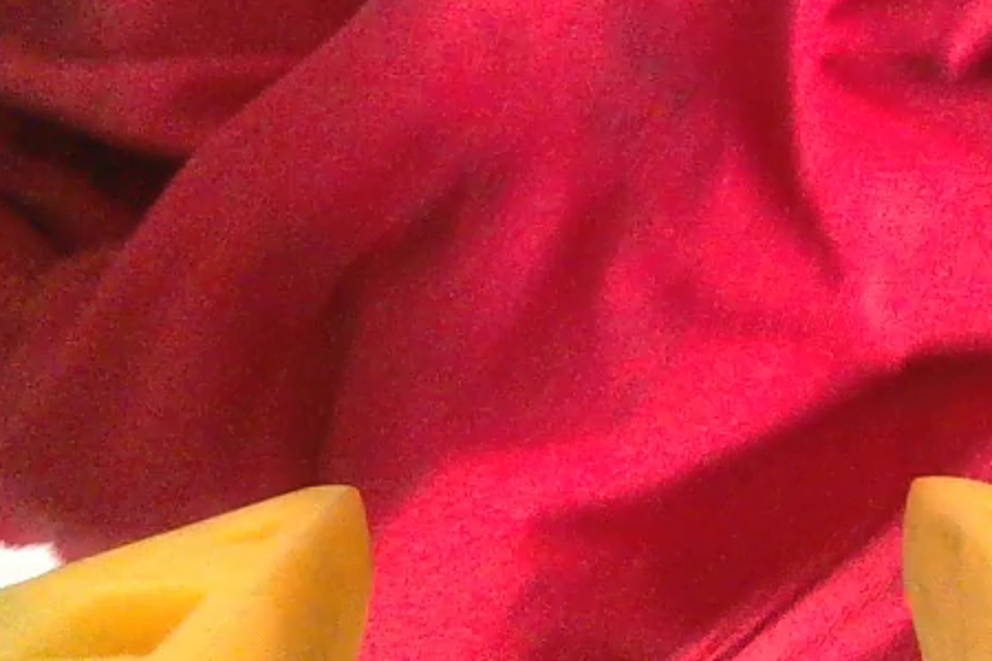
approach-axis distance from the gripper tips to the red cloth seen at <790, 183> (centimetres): 6.5
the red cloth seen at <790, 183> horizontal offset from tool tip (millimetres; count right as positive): +27
